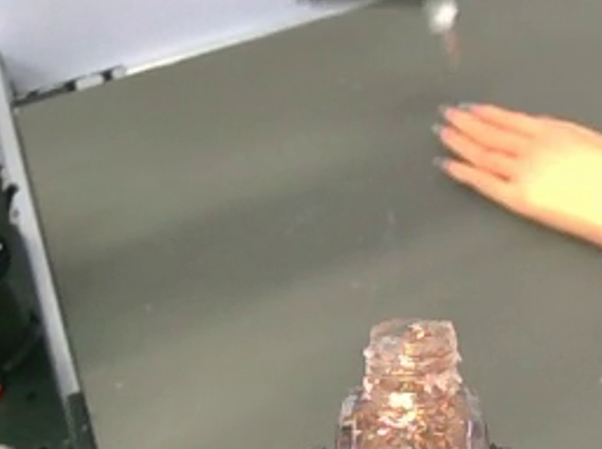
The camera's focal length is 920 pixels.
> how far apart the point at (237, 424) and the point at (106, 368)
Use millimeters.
95
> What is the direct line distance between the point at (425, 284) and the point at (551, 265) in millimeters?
82
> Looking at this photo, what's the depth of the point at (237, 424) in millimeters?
531
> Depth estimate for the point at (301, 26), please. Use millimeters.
780
